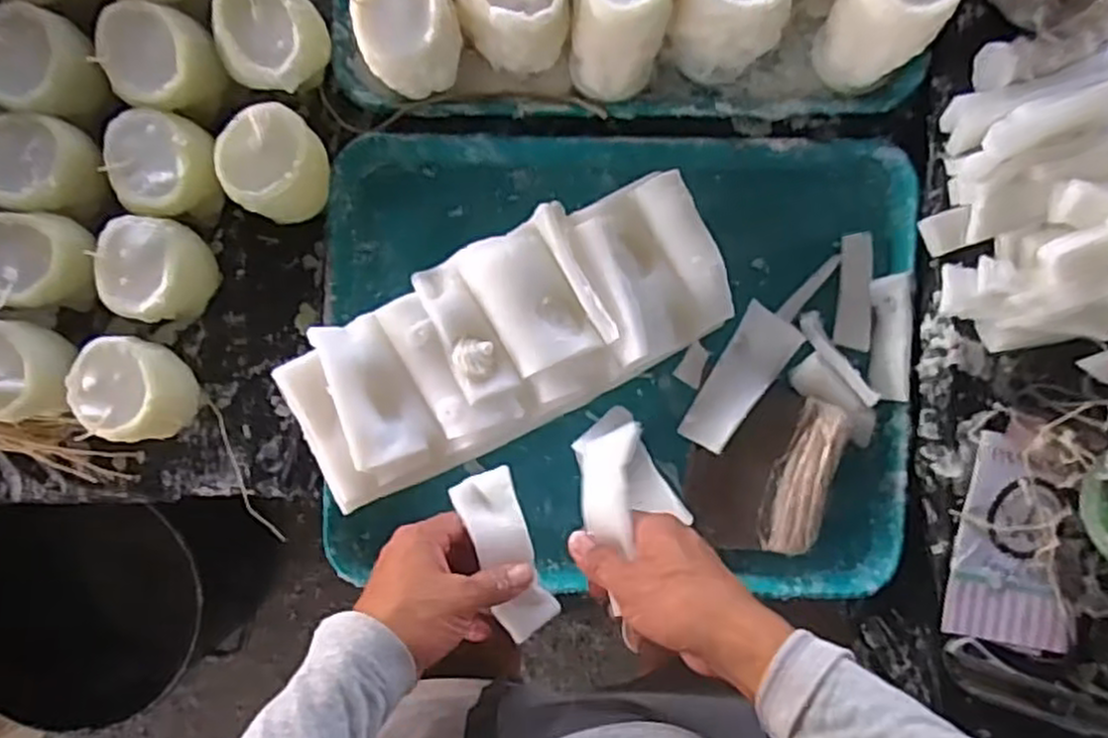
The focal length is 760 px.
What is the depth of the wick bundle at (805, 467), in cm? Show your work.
Endpoints: (827, 402), (777, 554)
True size ≈ 12.1 cm
Apparent size = √((827 - 777)² + (554 - 402)²) = 160 px
Depth = focal length · true size / apparent size = 760 · 12.1 / 160 = 57.5 cm
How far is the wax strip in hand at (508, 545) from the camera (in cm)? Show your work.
Endpoints: (473, 475), (533, 635)
True size ≈ 11.4 cm
Apparent size = √((533 - 473)² + (635 - 475)²) = 171 px
Depth = focal length · true size / apparent size = 760 · 11.4 / 171 = 50.7 cm
